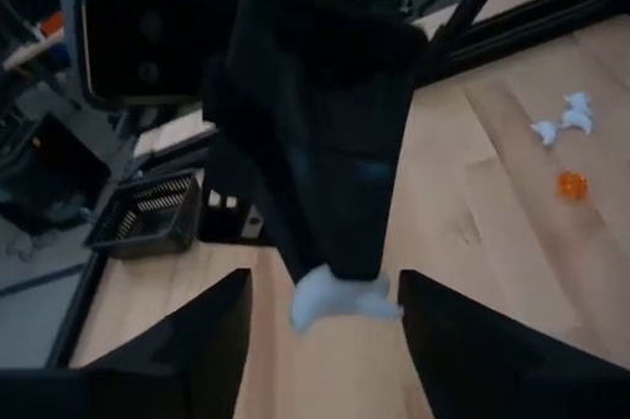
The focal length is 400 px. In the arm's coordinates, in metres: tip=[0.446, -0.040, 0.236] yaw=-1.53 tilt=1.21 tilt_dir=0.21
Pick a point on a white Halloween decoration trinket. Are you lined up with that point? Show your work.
White Halloween decoration trinket: pixel (340, 299)
Going straight down, the gripper lands at: (335, 290)
Error right in the image ≈ 0.005 m
Error up in the image ≈ -0.010 m
Image right, in the arm's axes = (cos(yaw), sin(yaw)) = (cos(-1.53), sin(-1.53)) = (0.041, -0.999)
Image up, in the arm's axes = (-sin(yaw), cos(yaw)) = (0.999, 0.041)
Move = error right · image right + error up · image up = 0.005 · (0.041, -0.999) + (-0.010) · (0.999, 0.041) = (-0.010, -0.005) m
Target = tip + move = (0.446, -0.040) + (-0.010, -0.005) = (0.436, -0.045) m
Length of the move = √((-0.010)² + (-0.005)²) = 0.011 m
Lined up (within 0.02 m)? 0.011 < 0.02, so yes
